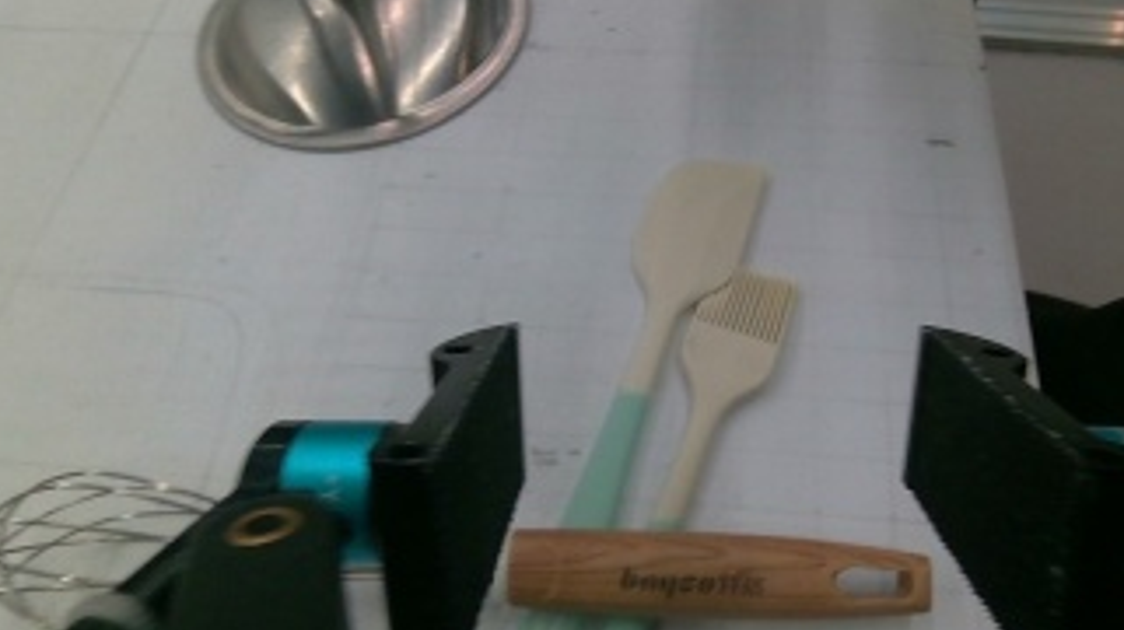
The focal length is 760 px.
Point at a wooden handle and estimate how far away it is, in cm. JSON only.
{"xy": [611, 572], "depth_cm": 20.8}
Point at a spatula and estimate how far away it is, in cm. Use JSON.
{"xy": [691, 232], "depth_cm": 28.5}
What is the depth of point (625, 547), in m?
0.21
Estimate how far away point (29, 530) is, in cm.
24.4
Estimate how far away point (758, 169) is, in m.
0.30
